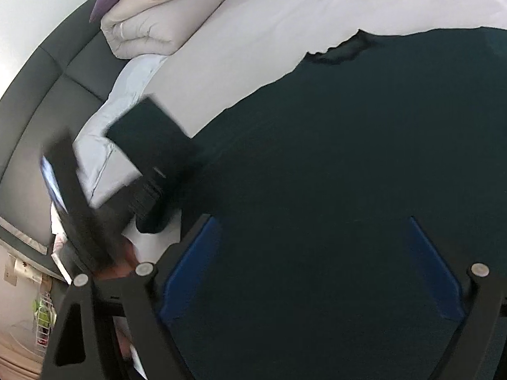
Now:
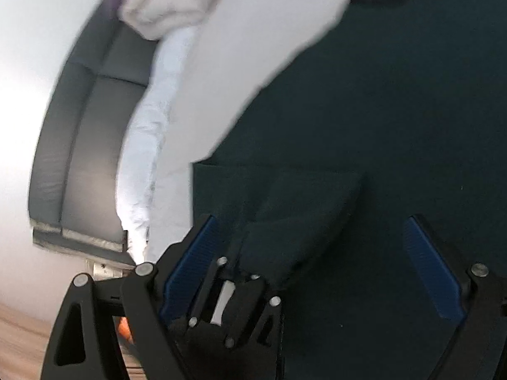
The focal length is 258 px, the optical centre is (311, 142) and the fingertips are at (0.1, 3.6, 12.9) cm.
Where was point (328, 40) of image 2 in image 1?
[284, 80]
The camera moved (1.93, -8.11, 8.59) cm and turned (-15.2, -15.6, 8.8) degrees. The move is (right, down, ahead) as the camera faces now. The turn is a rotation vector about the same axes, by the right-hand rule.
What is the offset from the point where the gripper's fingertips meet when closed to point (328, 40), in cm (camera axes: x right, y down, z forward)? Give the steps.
Same point in image 1: (284, 80)
Lens distortion: too large to triangulate
Depth ~ 24.4 cm
Right of the camera ~ 1.7 cm
Down from the camera ~ -10.3 cm
Offset = (right, down, depth) - fingertips = (1.7, -10.3, 24.4) - (0.1, 3.6, 12.9) = (1.6, -13.9, 11.5) cm
Between the fingers? no
